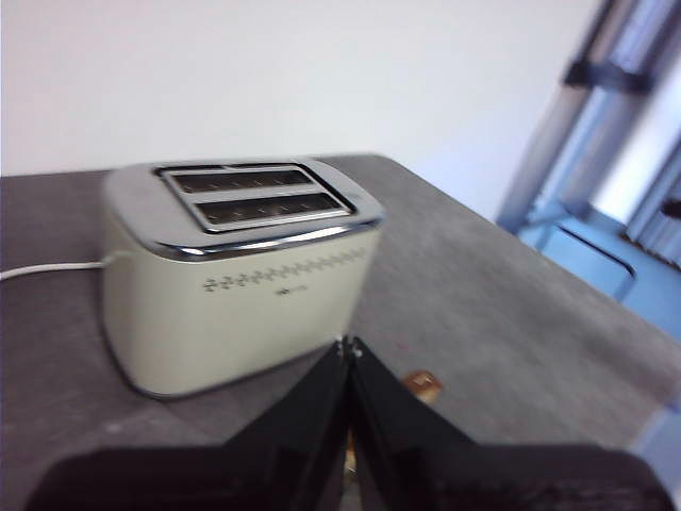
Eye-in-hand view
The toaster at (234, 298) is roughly 24.7 cm across.
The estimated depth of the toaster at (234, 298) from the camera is 40.0 cm.
